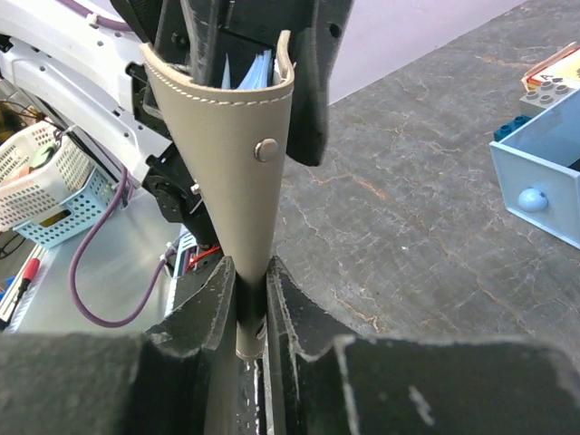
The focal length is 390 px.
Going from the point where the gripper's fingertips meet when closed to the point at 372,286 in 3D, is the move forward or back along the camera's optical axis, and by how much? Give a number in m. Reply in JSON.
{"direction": "forward", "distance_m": 0.225}

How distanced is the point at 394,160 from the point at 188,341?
455mm

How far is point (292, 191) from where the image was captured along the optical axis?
549 millimetres

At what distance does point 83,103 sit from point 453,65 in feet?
1.646

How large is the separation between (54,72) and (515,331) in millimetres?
485

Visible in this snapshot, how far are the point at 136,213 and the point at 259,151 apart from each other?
699 millimetres

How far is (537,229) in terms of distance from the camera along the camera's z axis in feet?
1.121

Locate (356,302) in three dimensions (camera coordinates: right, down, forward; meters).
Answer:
(0.061, 0.079, 0.369)

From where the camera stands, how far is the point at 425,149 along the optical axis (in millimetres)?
481

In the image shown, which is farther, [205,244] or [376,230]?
[205,244]

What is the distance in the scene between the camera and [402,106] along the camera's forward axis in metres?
0.572

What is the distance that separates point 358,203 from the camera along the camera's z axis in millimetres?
468

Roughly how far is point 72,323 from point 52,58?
37.8 centimetres

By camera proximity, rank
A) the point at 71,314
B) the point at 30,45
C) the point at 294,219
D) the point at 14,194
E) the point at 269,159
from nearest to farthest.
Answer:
the point at 269,159 < the point at 30,45 < the point at 294,219 < the point at 71,314 < the point at 14,194

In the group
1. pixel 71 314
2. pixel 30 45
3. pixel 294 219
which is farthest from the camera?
pixel 71 314

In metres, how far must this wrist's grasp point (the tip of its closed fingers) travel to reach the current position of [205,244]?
0.378

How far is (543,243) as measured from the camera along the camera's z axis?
0.331 meters

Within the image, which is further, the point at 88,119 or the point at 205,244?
the point at 205,244

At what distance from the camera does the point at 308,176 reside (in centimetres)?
55.6

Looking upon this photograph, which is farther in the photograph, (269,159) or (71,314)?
(71,314)

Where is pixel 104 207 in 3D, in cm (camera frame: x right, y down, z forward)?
(-37.7, -1.9, 76.5)

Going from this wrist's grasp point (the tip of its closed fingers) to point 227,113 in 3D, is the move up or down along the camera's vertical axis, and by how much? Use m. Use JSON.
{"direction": "up", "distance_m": 0.041}

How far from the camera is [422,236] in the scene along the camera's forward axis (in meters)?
0.390

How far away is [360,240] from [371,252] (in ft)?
0.076

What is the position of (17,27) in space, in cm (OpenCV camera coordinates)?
(-25.3, -17.7, 34.2)

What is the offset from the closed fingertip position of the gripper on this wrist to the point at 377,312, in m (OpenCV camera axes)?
(0.091, 0.066, 0.204)

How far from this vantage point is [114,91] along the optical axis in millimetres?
343
